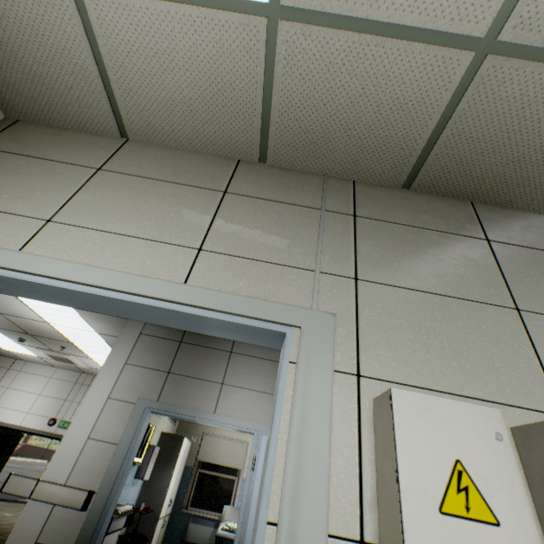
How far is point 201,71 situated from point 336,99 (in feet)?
2.53

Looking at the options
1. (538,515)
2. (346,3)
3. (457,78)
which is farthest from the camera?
(457,78)

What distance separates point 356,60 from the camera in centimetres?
141

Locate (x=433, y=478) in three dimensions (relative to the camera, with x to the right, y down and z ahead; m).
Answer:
(0.46, 0.59, 0.79)

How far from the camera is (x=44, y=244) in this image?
1.36m

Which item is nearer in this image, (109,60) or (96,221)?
(96,221)

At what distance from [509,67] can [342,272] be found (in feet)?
4.13

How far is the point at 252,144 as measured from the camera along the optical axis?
6.05ft

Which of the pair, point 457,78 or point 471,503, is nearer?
point 471,503

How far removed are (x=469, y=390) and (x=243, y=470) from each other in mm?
8225

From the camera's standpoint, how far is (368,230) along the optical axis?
163 centimetres

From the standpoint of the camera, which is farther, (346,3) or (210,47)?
(210,47)

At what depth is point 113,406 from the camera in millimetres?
3772

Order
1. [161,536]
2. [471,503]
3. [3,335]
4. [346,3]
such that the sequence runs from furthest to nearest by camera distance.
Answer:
1. [3,335]
2. [161,536]
3. [346,3]
4. [471,503]

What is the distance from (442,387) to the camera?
112 cm

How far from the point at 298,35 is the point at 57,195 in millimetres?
1551

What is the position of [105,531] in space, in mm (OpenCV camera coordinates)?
(-1904, 2958, 3159)

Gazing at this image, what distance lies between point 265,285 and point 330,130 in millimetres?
1074

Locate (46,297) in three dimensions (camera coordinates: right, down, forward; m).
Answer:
(-1.10, 0.13, 1.35)

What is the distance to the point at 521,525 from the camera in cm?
75

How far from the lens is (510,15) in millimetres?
1194

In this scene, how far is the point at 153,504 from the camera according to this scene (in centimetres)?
578

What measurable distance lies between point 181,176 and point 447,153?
5.44ft
